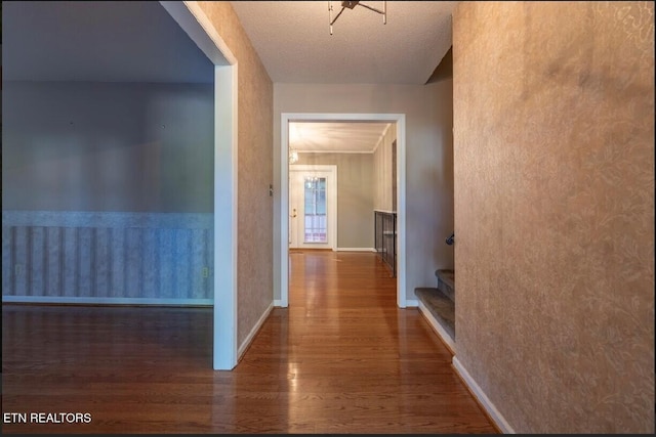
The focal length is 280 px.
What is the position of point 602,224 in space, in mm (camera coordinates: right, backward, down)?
(710, -729, 16)

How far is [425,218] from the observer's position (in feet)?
9.27

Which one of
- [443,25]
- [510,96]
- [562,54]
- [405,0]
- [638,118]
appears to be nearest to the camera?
[638,118]

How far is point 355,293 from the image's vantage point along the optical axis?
10.8 ft

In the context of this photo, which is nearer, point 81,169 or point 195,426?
point 195,426

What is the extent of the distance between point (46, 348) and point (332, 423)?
2.06m

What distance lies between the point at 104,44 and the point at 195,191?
1.32m

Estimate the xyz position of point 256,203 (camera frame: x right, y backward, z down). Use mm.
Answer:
(-566, -2238, -122)

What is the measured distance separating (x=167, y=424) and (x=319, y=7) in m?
2.09

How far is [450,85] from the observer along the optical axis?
9.30ft

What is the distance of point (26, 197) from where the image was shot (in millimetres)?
2754

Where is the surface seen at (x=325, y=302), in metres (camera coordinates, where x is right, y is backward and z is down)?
(-0.03, -2.97, 0.89)

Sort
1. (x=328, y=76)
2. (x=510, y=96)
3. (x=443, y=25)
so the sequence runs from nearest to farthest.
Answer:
(x=510, y=96), (x=443, y=25), (x=328, y=76)

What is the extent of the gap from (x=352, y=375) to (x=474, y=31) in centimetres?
192

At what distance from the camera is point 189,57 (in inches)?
92.0

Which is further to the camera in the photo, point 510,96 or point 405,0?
point 405,0

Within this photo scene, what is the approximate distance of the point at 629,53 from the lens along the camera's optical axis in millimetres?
657

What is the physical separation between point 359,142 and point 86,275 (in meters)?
4.86

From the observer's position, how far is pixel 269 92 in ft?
8.67

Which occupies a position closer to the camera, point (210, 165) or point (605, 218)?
point (605, 218)

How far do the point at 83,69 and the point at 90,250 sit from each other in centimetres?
169

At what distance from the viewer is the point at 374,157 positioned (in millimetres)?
6520

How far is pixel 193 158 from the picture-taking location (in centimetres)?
284
